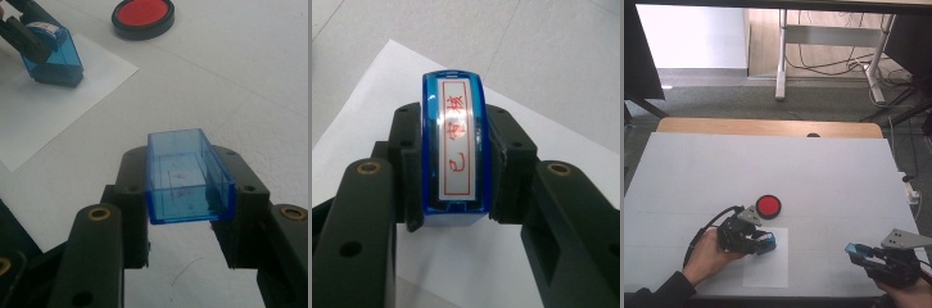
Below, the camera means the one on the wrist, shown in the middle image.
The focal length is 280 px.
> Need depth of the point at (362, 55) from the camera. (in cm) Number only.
14.2
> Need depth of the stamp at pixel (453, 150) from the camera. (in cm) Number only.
9.4
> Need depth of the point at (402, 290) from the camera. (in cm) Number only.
11.4
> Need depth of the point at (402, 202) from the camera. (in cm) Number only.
9.0
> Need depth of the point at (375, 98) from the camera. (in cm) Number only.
13.7
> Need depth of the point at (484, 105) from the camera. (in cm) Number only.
10.2
